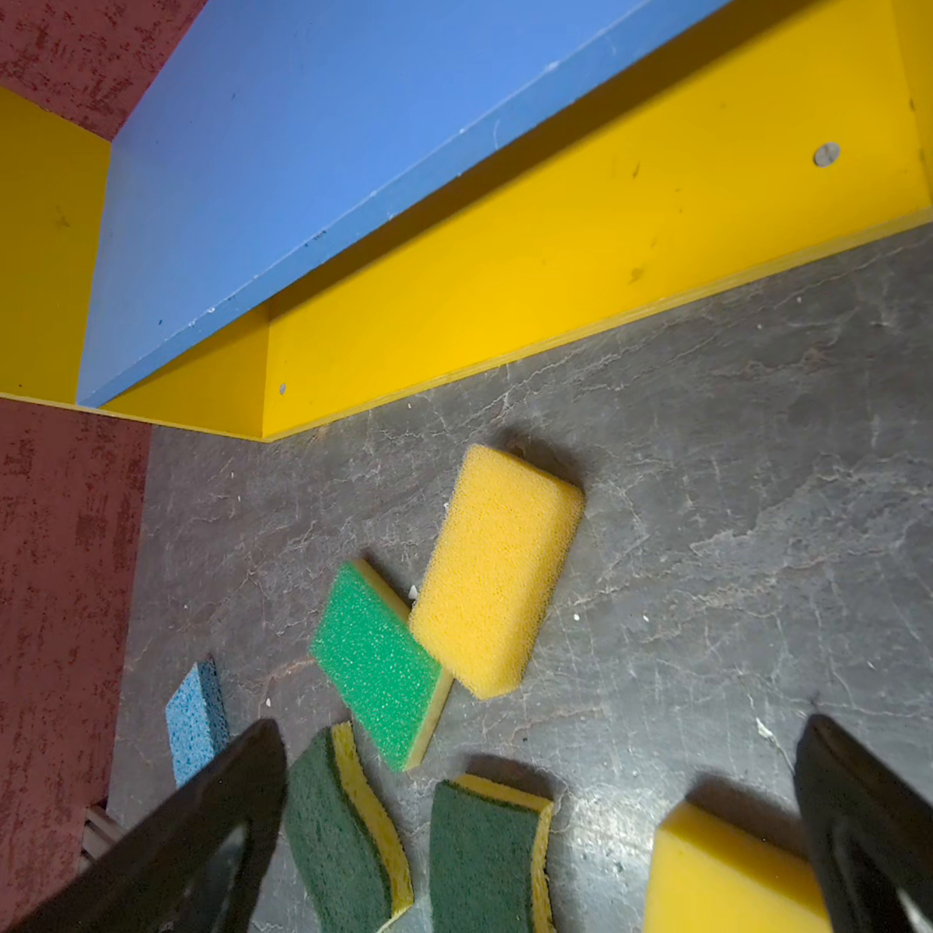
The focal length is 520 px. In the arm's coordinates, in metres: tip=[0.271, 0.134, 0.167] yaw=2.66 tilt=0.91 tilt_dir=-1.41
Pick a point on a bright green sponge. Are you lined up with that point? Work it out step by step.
Bright green sponge: pixel (389, 678)
Spot straight below the gripper: (767, 662)
Gap right in the image ≈ -0.213 m
Gap up in the image ≈ -0.024 m
Image right, in the arm's axes = (cos(yaw), sin(yaw)) = (cos(2.66), sin(2.66)) = (-0.886, 0.463)
Image up, in the arm's axes = (-sin(yaw), cos(yaw)) = (-0.463, -0.886)
Move = gap right · image right + gap up · image up = -0.213 · (-0.886, 0.463) + (-0.024) · (-0.463, -0.886) = (0.200, -0.077) m
Goal = tip + move = (0.271, 0.134) + (0.200, -0.077) = (0.471, 0.057) m
Length of the move = √(0.200² + (-0.077)²) = 0.214 m
Lined up (within 0.02 m)? 0.214 ≥ 0.02, so no
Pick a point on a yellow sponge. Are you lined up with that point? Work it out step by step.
Yellow sponge: pixel (513, 510)
Spot straight below the gripper: (767, 662)
Gap right in the image ≈ -0.111 m
Gap up in the image ≈ 0.064 m
Image right, in the arm's axes = (cos(yaw), sin(yaw)) = (cos(2.66), sin(2.66)) = (-0.886, 0.463)
Image up, in the arm's axes = (-sin(yaw), cos(yaw)) = (-0.463, -0.886)
Move = gap right · image right + gap up · image up = -0.111 · (-0.886, 0.463) + 0.064 · (-0.463, -0.886) = (0.069, -0.108) m
Goal = tip + move = (0.271, 0.134) + (0.069, -0.108) = (0.340, 0.026) m
Length of the move = √(0.069² + (-0.108)²) = 0.128 m
Lined up (within 0.02 m)? 0.128 ≥ 0.02, so no
